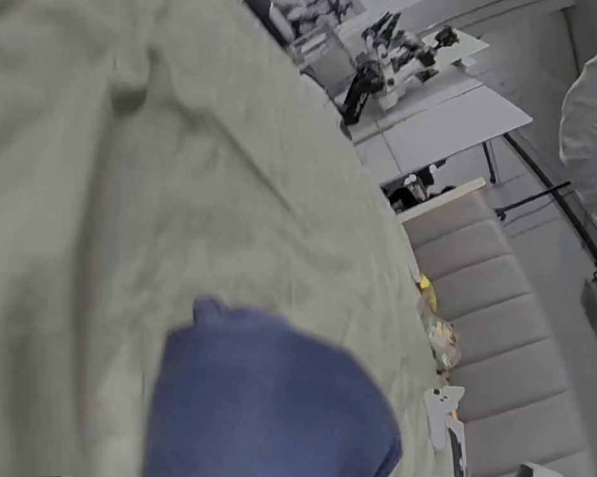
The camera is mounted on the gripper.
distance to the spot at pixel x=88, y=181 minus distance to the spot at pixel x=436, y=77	-3.823 m.
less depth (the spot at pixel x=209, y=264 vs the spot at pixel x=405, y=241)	The spot at pixel x=209, y=264.
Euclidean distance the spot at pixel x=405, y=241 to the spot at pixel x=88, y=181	1.200 m.
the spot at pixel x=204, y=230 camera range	0.197 m.
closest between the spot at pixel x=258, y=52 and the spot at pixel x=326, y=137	The spot at pixel x=258, y=52.
